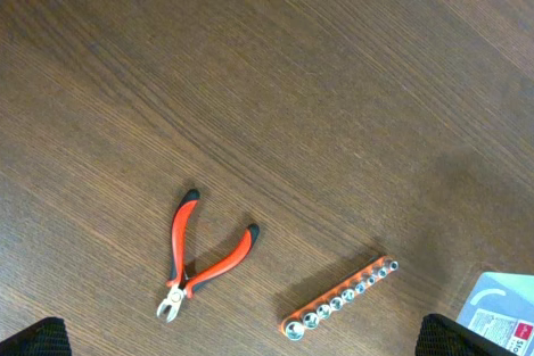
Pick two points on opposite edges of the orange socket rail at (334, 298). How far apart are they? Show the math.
True size: about 12.4 cm
Edges: (284, 333), (394, 259)
Apparent size = sqrt((394 - 284)^2 + (333 - 259)^2) = 133 px
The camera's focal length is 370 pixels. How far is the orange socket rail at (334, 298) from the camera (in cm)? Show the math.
Distance = focal length * true size / apparent size = 370 * 12.4 / 133 = 34.5 cm
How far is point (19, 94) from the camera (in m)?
0.295
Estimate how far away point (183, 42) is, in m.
0.322
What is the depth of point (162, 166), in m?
0.314
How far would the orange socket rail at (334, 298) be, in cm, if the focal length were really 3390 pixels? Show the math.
Distance = focal length * true size / apparent size = 3390 * 12.4 / 133 = 316.1 cm
